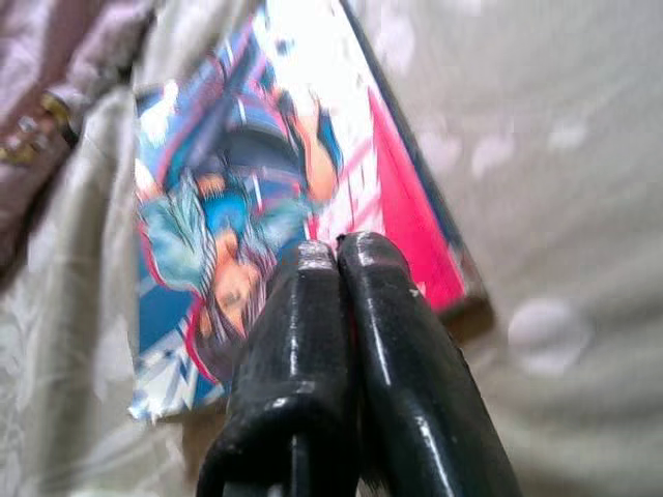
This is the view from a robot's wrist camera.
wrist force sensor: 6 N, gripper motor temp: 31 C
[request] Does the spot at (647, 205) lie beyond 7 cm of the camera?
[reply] Yep
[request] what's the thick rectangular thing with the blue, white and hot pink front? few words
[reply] a book with illustrated cover
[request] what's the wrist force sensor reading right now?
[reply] The wrist force sensor reads 6 N.
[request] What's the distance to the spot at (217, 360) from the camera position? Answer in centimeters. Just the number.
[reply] 16.5
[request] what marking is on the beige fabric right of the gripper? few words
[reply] pale, roundish spots
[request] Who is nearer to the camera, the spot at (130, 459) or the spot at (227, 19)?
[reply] spot at (130, 459)
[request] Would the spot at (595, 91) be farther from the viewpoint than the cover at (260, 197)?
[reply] Nope
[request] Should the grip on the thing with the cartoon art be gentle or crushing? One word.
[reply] Gentle
